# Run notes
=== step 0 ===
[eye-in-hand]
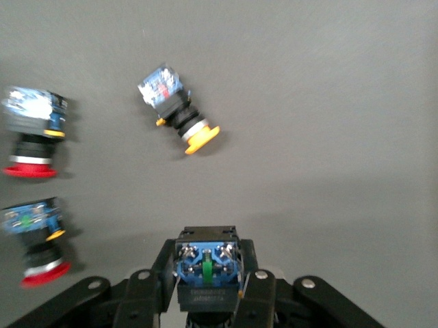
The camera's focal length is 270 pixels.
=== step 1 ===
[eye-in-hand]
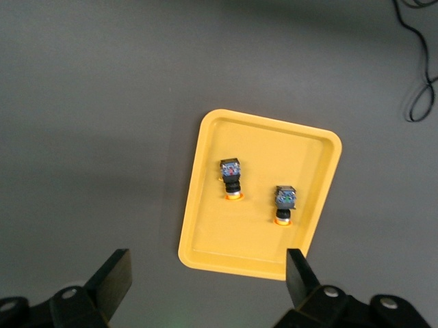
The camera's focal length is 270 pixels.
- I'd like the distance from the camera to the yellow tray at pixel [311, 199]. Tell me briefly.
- 0.537 meters from the camera.
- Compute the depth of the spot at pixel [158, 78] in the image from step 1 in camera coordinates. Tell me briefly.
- About 0.471 meters.
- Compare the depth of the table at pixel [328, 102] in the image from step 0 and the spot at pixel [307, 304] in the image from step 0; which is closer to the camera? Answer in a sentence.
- The spot at pixel [307, 304] in the image from step 0 is the nearer one.
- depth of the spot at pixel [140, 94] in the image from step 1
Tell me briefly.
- Roughly 0.478 meters from the viewpoint.
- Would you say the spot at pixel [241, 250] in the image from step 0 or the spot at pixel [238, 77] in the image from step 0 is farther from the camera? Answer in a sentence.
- The spot at pixel [238, 77] in the image from step 0, it's more distant.
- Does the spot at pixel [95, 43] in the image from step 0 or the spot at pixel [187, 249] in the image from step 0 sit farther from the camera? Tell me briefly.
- the spot at pixel [95, 43] in the image from step 0
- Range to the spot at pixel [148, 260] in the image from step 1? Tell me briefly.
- 0.578 meters.
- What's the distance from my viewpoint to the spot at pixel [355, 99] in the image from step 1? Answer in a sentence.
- I'd estimate 0.493 meters.
